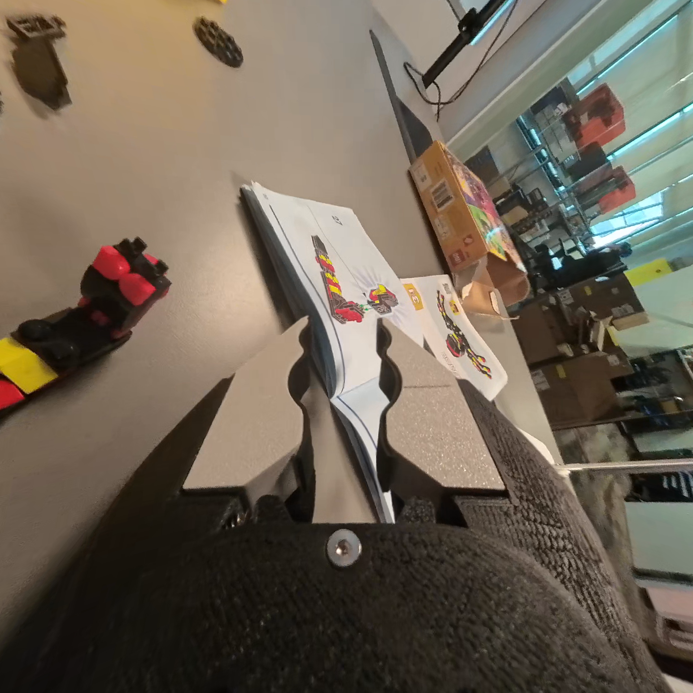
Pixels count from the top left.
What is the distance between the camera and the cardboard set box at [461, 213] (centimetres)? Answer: 32.3 cm
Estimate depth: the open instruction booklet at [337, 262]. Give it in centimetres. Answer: 18.5 cm
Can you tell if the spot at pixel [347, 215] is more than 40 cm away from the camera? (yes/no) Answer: No
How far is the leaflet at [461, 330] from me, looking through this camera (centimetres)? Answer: 29.8 cm
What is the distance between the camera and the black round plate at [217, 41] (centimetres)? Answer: 19.8 cm
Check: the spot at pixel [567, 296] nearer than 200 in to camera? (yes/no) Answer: Yes
